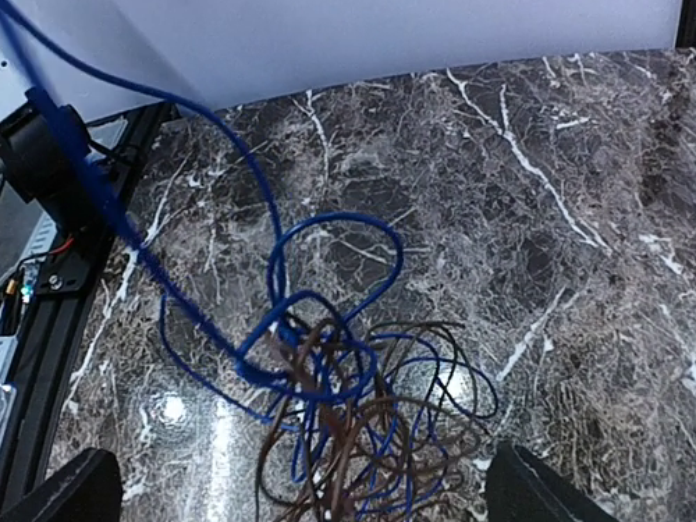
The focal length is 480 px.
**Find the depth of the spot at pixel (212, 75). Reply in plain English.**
Relative to the camera, the spot at pixel (212, 75) sits at a depth of 56.0 cm.

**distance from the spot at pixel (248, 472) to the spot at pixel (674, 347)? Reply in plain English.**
Between the spot at pixel (248, 472) and the spot at pixel (674, 347), the distance is 28.7 cm.

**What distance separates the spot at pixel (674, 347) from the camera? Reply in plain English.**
The spot at pixel (674, 347) has a depth from the camera of 26.6 cm.

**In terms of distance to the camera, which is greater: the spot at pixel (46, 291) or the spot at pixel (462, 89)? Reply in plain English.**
Seen from the camera, of the spot at pixel (46, 291) and the spot at pixel (462, 89) the further one is the spot at pixel (462, 89).

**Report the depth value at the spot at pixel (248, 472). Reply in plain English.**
In this image, the depth of the spot at pixel (248, 472) is roughly 27.0 cm.

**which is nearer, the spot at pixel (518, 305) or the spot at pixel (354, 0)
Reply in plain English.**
Of the spot at pixel (518, 305) and the spot at pixel (354, 0), the camera is closer to the spot at pixel (518, 305).

